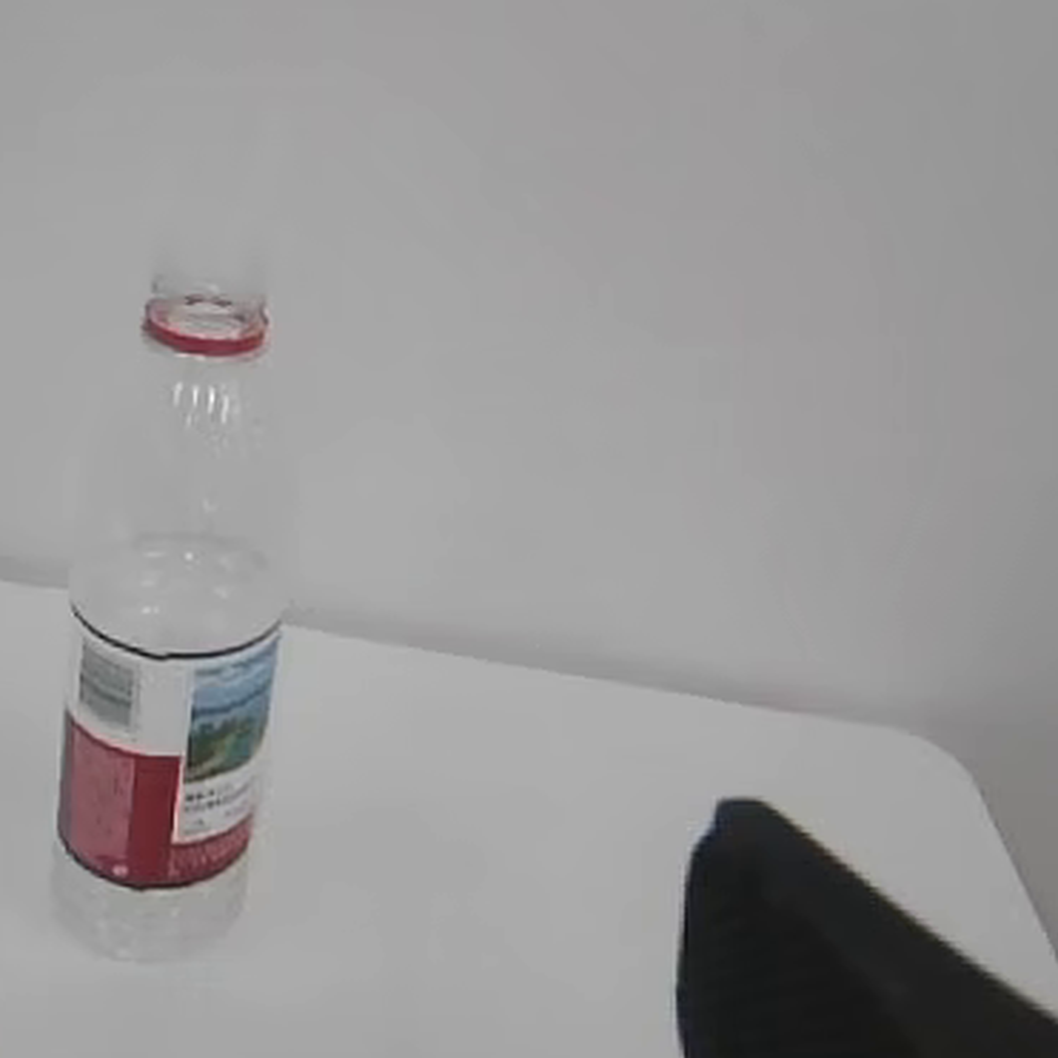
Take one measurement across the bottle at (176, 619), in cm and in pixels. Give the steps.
Physical size ≈ 5.7 cm
Endpoints: (72, 609), (277, 630)
Size in the image = √((277 - 72)² + (630 - 609)²) = 206 px
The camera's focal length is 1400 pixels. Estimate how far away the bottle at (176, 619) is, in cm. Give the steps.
Distance from the camera = focal length × physical size / size in the image = 1400 × 5.7 / 206 = 38.7 cm
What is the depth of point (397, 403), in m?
0.57
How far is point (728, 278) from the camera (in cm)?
53.0
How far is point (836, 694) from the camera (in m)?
0.62
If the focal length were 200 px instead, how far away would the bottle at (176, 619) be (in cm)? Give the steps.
Distance from the camera = focal length × physical size / size in the image = 200 × 5.7 / 206 = 5.5 cm
